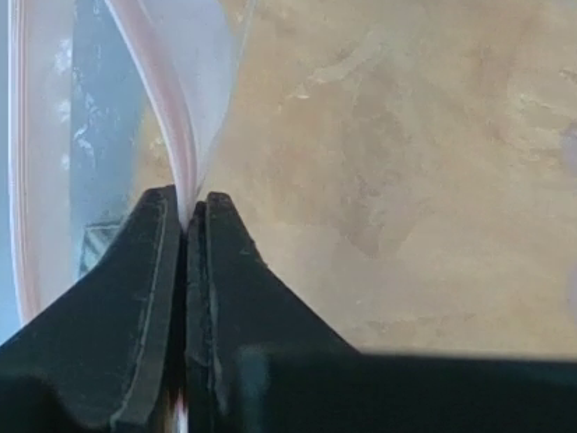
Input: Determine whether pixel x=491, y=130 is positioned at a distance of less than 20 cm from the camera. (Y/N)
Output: N
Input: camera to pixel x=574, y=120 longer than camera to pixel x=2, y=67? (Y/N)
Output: N
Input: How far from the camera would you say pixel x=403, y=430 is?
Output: Approximately 3.4 cm
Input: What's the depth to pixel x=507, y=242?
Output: Approximately 45.2 cm
